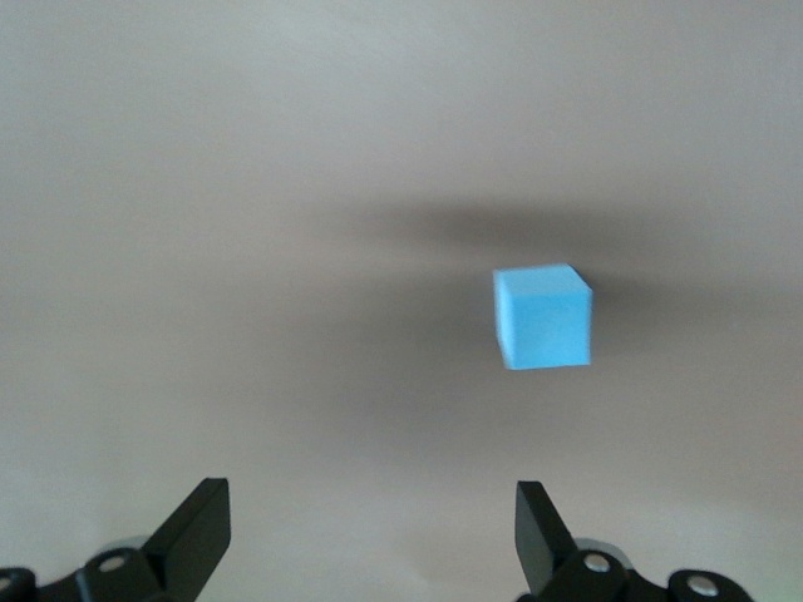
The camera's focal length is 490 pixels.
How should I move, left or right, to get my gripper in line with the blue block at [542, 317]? right
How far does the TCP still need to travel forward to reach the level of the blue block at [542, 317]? approximately 18.1 cm
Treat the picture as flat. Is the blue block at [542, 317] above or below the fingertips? above
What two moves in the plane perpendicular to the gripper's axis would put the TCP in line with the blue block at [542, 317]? right: 10.6 cm, then up: 3.8 cm
